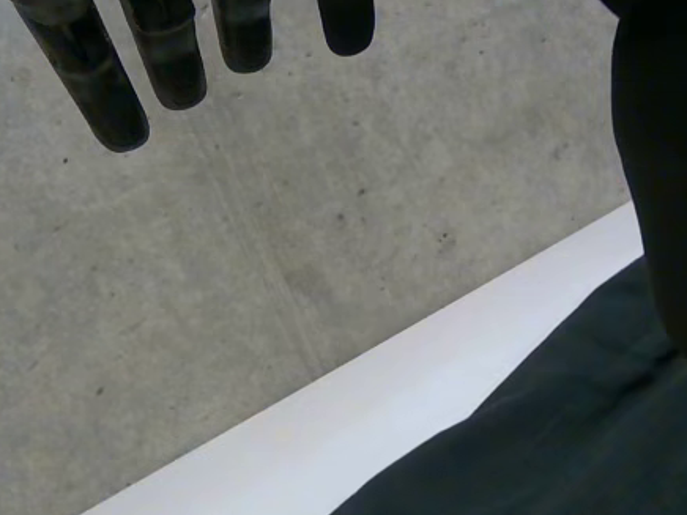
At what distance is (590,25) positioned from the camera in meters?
0.835

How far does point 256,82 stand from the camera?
0.678 metres

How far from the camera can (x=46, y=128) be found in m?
0.608

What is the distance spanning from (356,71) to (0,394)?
50.0cm

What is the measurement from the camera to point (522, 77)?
0.795 m

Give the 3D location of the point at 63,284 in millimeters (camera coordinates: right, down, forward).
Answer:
(-272, 27, 609)

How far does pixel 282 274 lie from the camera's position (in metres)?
0.683

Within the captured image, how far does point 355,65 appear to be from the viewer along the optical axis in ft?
2.353

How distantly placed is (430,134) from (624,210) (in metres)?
0.289

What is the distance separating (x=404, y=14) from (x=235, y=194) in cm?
29.7

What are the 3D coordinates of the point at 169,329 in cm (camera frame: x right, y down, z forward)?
(-17.9, 7.5, 64.1)

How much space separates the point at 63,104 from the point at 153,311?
0.218 meters

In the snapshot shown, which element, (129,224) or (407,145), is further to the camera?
(407,145)

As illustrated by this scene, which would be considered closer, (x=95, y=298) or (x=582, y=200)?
(x=95, y=298)

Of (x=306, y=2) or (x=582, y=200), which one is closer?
(x=306, y=2)

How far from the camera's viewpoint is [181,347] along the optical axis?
645mm

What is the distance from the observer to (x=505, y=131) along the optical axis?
2.574 ft

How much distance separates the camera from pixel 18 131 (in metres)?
0.600

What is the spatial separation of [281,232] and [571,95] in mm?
438

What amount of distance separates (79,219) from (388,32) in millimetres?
402

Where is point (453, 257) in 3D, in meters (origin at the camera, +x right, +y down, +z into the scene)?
(0.134, 0.000, 0.755)
